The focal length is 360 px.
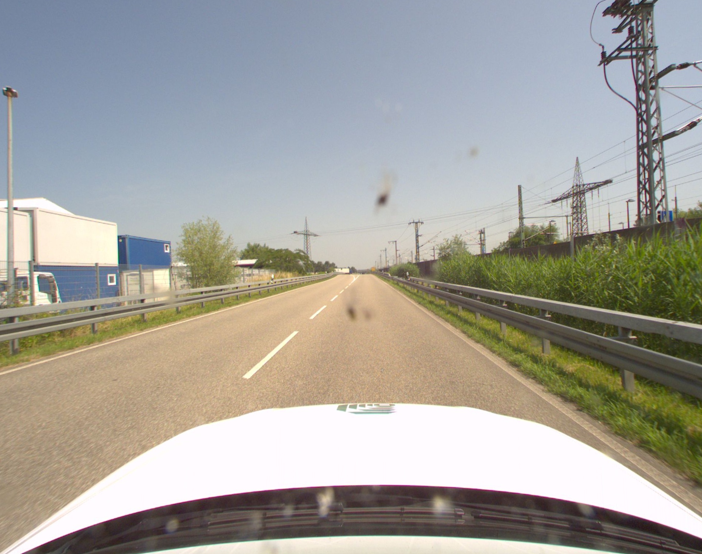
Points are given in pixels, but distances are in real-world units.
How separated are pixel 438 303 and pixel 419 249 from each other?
52.4 meters

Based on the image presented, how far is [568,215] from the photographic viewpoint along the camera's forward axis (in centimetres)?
5306

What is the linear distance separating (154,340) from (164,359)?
7.16 ft

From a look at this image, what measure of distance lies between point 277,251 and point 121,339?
140 feet

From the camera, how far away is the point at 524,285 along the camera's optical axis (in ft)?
32.6

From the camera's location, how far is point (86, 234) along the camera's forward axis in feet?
69.1

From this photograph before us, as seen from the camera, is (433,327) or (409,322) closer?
(433,327)

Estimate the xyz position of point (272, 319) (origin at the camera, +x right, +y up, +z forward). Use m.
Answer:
(-2.46, -1.31, 11.39)

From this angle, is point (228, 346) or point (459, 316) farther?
point (459, 316)

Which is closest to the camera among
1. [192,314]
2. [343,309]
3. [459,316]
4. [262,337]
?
[262,337]

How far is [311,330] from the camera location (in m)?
9.19

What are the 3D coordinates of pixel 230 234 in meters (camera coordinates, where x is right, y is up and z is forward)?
(-7.01, 2.49, 21.13)

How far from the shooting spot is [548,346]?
22.8ft

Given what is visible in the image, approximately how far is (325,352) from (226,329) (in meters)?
3.96

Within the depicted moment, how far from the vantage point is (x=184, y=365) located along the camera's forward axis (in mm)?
5968

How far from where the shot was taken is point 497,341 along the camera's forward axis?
22.2 ft

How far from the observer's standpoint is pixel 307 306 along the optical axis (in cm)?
1501

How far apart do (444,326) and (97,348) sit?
7725 millimetres

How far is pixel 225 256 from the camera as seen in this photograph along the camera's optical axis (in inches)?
848

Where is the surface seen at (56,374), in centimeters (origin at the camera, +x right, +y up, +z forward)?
(-443, -145, 555)

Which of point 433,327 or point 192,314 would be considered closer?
point 433,327

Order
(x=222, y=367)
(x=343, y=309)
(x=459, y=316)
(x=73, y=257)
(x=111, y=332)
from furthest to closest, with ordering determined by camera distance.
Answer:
(x=73, y=257), (x=343, y=309), (x=459, y=316), (x=111, y=332), (x=222, y=367)

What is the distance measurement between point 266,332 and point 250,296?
1271 centimetres
